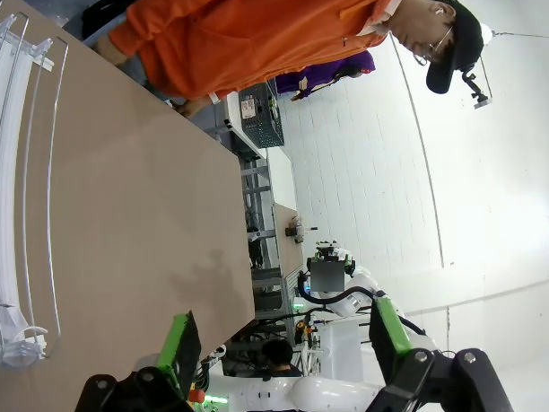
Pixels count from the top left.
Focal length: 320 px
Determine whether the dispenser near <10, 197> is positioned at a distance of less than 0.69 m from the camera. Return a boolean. true
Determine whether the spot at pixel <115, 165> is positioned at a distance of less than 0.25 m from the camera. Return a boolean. false
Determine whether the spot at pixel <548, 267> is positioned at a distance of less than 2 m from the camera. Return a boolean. false
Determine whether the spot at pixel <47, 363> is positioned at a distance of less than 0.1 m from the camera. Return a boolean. false
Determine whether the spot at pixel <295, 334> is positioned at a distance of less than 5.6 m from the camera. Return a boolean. true
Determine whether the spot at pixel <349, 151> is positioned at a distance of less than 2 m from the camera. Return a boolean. false
